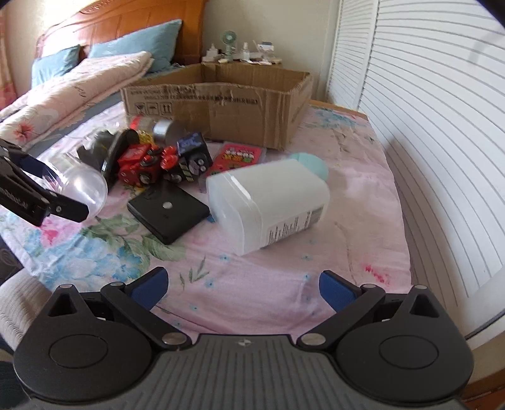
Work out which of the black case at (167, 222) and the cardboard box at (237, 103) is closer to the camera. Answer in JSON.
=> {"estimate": "black case"}
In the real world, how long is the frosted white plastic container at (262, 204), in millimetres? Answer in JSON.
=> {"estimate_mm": 93}
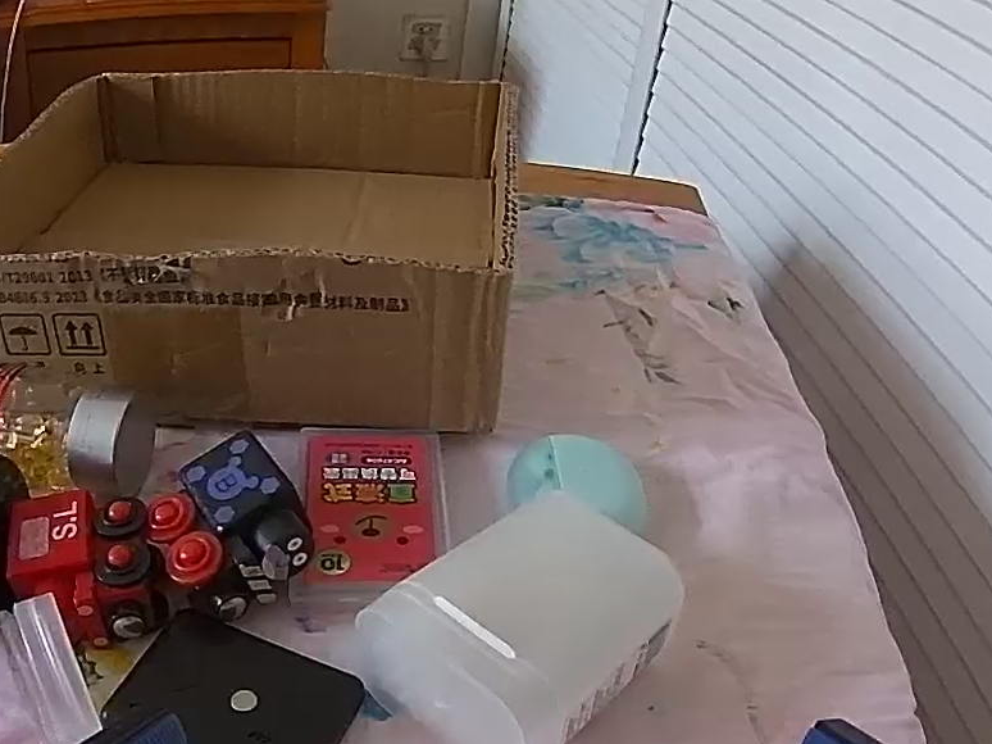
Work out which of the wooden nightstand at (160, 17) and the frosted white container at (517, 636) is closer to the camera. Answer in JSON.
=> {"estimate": "frosted white container"}
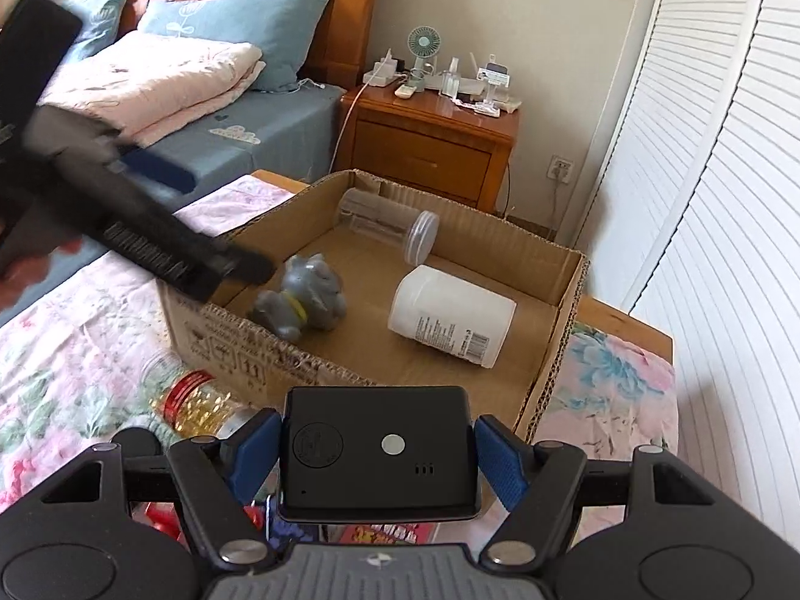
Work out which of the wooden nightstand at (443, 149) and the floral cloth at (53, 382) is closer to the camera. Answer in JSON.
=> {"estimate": "floral cloth"}
